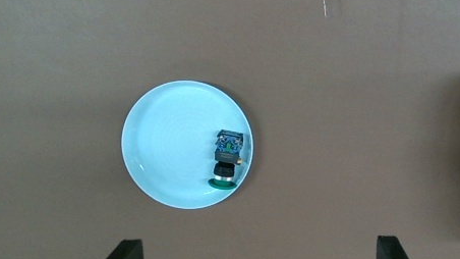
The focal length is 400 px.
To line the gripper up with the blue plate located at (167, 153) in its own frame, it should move 16.3 centimetres left and 5.7 centimetres down.
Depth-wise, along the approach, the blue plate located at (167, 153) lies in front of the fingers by 40.1 centimetres.
